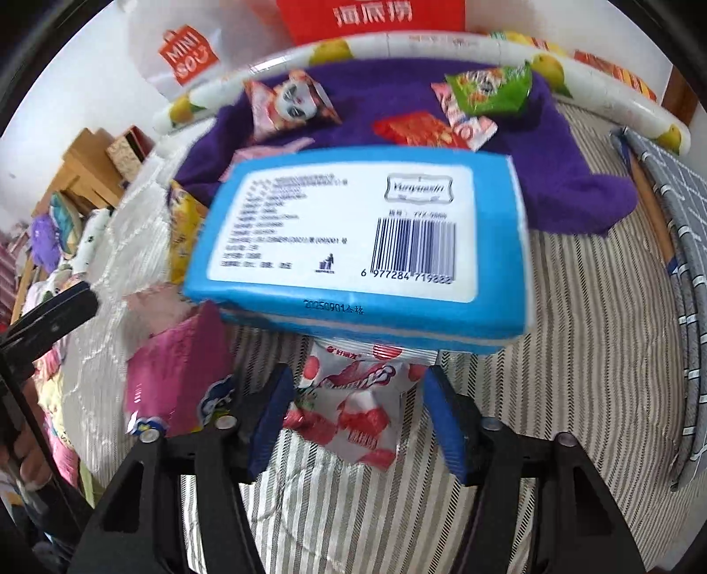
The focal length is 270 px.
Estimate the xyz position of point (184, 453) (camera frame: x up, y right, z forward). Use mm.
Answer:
(-47, -54, 61)

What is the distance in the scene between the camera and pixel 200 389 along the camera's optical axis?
111 millimetres

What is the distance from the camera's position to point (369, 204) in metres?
0.105

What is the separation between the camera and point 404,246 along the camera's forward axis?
0.096 meters

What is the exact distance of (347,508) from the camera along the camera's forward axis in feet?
0.380

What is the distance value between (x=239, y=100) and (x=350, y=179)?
249mm

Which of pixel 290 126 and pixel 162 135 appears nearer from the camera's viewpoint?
pixel 290 126

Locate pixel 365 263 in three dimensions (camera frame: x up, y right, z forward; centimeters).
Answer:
(1.3, 0.2, 9.7)

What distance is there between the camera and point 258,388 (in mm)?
148

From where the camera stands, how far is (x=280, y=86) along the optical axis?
178mm

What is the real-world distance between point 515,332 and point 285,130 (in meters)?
0.235

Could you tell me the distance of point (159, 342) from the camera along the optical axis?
0.106 meters

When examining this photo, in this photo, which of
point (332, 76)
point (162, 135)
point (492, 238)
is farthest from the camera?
point (162, 135)

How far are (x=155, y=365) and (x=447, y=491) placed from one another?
0.523 feet

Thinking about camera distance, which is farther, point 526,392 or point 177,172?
point 177,172

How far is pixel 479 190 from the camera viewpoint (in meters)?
0.098

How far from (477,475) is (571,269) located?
5.81 inches

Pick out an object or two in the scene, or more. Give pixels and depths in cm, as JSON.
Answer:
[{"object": "red-and-white snack packet", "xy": [353, 411], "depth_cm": 10.3}, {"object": "blue tissue pack", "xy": [353, 230], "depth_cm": 10.2}]
